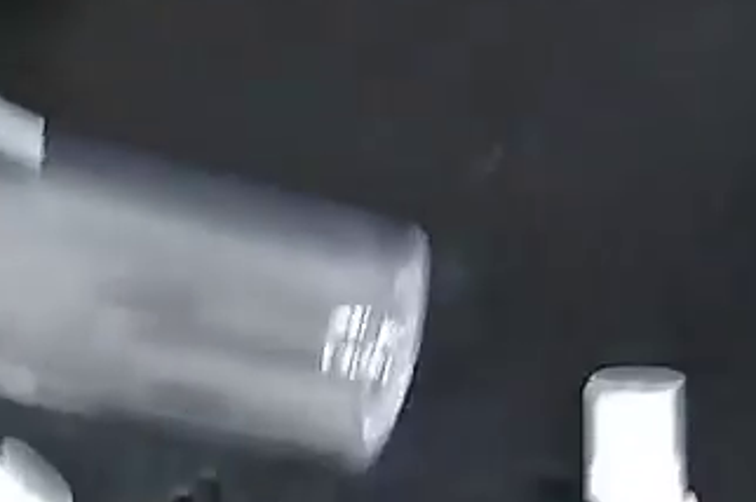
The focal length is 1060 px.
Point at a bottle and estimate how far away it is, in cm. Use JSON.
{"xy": [113, 285], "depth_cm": 19.3}
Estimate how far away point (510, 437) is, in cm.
22.0
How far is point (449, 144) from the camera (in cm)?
20.7
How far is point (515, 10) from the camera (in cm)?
20.3
